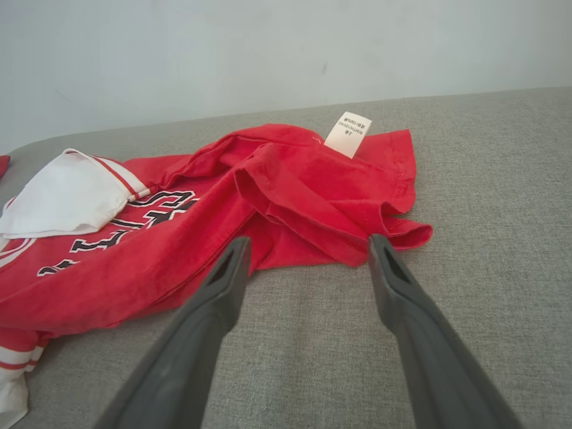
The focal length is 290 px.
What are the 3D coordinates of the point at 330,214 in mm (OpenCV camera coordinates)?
(26, 0, 167)

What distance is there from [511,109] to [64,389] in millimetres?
426

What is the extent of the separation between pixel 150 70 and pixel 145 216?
0.404 metres

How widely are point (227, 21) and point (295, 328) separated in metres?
0.471

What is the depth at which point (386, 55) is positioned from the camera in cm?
43.1

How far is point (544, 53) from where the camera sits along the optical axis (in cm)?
37.0

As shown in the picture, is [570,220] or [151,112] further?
[151,112]

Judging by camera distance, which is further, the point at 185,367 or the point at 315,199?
the point at 315,199

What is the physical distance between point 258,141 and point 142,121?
19.04 inches

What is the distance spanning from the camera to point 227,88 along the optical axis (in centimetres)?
53.4

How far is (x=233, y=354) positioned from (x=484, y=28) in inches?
19.85

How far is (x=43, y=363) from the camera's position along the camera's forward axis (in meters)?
0.198

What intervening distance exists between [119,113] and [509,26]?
2.307 ft

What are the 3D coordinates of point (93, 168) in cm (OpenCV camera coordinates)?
(-18.2, -4.4, 29.6)

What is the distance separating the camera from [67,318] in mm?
171

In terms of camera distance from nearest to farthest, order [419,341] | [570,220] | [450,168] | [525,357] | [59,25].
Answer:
[419,341] → [525,357] → [570,220] → [450,168] → [59,25]

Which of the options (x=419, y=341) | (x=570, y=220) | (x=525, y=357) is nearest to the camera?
(x=419, y=341)

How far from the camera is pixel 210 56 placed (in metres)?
0.499

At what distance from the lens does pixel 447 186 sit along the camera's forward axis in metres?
0.207

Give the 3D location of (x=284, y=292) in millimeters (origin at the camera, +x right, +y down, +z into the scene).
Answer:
(0, 48, 181)

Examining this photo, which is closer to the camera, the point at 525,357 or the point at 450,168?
the point at 525,357

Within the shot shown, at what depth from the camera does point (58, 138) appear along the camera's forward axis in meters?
0.452

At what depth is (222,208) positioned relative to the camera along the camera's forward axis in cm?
18.3
